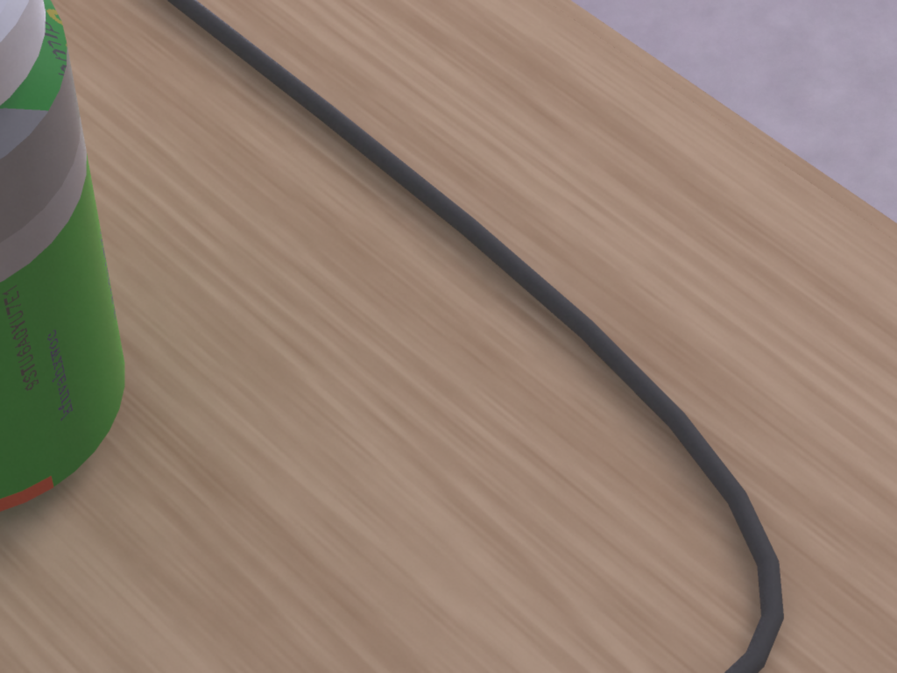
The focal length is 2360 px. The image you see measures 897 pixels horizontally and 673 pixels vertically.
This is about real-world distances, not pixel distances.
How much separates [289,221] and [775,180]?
99 mm

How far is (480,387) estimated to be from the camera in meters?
0.446

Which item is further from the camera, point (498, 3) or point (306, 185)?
point (498, 3)

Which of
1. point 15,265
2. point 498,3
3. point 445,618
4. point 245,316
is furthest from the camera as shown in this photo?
point 498,3

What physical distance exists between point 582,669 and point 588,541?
0.027 m

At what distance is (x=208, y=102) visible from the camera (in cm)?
49.6

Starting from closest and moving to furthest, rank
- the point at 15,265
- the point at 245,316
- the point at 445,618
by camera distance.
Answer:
the point at 15,265, the point at 445,618, the point at 245,316

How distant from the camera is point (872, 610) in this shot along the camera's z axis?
413 mm

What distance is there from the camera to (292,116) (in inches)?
19.41

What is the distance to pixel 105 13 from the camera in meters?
0.514

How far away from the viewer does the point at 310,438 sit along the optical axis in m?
0.439

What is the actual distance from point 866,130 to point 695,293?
88.94 inches

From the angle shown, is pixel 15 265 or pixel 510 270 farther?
pixel 510 270

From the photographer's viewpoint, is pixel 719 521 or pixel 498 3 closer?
pixel 719 521

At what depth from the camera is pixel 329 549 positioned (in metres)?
0.423

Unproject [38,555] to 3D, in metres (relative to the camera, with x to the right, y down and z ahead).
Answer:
(-0.073, 0.039, 0.423)

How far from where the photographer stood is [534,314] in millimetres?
458

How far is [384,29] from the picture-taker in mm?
510

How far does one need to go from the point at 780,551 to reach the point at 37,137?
15.1 centimetres

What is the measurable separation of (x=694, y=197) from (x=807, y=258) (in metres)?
0.027

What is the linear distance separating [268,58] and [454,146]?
0.045 metres

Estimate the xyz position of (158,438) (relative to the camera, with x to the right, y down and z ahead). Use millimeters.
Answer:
(-54, 19, 439)

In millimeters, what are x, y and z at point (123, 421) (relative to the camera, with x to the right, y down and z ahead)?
(-61, 16, 442)
